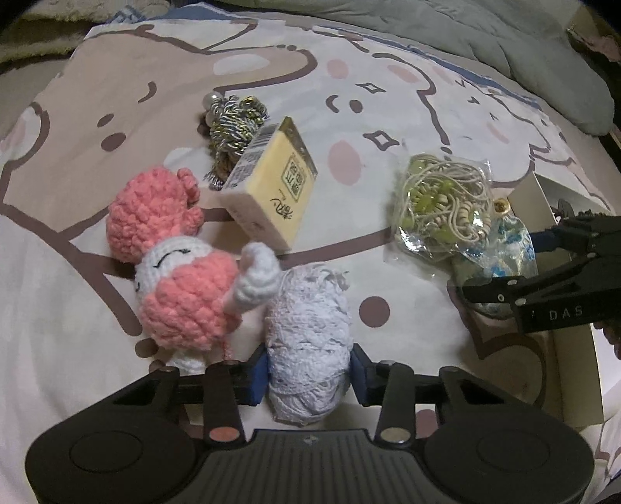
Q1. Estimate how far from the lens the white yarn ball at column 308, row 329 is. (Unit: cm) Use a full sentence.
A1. The white yarn ball at column 308, row 329 appears at a camera distance of 12.8cm.

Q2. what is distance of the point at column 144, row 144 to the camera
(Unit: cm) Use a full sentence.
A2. From the look of it, the point at column 144, row 144 is 19.6cm from the camera.

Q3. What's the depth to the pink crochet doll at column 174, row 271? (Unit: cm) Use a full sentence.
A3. From the look of it, the pink crochet doll at column 174, row 271 is 10.8cm from the camera.

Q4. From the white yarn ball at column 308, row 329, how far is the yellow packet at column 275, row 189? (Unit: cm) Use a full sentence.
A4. A straight line from the white yarn ball at column 308, row 329 to the yellow packet at column 275, row 189 would be 8.0cm long.

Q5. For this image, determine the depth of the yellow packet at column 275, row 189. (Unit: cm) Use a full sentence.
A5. Relative to the camera, the yellow packet at column 275, row 189 sits at a depth of 15.5cm.

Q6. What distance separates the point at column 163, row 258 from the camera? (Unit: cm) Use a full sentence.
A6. From the look of it, the point at column 163, row 258 is 11.2cm from the camera.

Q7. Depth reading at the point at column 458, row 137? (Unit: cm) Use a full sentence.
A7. From the lens, the point at column 458, row 137 is about 28.3cm away.

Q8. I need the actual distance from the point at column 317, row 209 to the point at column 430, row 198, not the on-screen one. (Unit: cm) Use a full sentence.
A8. In the real scene, the point at column 317, row 209 and the point at column 430, row 198 are separated by 8.1cm, point to point.

